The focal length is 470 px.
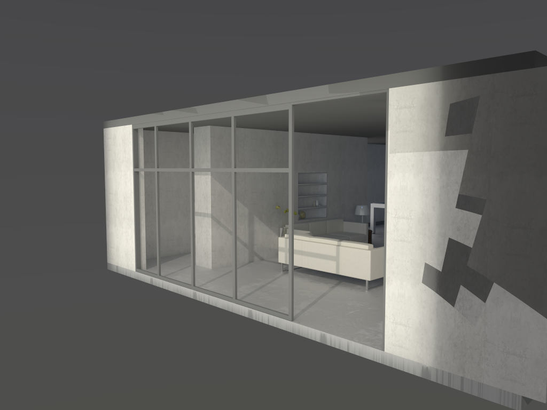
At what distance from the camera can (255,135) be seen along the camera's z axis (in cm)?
888

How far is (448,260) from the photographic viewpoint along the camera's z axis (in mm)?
4049

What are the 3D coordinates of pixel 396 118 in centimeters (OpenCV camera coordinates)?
(112, -79, 434)

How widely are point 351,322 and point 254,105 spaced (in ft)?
9.21

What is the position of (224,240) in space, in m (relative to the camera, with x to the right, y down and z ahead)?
(-0.88, 0.64, 8.50)

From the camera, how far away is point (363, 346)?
4745mm

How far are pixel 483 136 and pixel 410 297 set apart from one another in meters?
1.55

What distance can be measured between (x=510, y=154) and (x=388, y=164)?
3.55ft

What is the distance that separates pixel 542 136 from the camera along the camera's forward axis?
11.4 ft

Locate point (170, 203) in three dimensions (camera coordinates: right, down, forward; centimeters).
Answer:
(-208, -3, 957)

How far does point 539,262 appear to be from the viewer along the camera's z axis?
3.54 m

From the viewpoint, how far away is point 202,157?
8.34 m

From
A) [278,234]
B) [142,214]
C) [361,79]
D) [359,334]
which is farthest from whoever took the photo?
[278,234]

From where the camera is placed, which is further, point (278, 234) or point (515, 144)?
point (278, 234)

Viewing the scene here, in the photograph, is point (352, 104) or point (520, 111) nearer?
point (520, 111)

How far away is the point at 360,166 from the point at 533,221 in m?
7.73

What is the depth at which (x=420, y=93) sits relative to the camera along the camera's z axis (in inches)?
163

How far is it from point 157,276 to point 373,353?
13.5ft

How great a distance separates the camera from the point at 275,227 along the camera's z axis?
936 centimetres

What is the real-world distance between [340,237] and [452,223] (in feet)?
18.3

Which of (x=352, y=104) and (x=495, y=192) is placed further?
(x=352, y=104)

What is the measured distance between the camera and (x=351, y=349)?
4.86 meters

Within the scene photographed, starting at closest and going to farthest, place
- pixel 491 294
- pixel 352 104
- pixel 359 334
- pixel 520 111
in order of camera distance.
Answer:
pixel 520 111 → pixel 491 294 → pixel 359 334 → pixel 352 104
